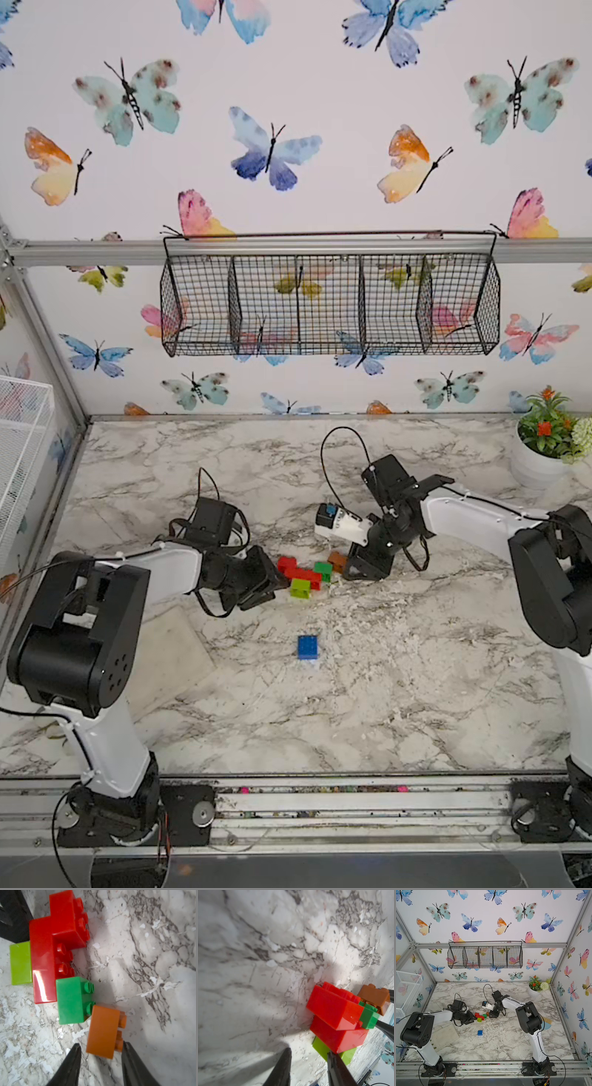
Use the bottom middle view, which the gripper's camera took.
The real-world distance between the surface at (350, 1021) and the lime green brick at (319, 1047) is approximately 4.6 centimetres.
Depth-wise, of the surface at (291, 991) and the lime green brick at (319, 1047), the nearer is the surface at (291, 991).
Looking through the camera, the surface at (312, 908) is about 6.6 centimetres away.
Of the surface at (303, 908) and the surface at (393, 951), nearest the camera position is the surface at (303, 908).
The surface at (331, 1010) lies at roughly 7.2 centimetres from the camera.
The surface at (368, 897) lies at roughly 9.0 centimetres from the camera.
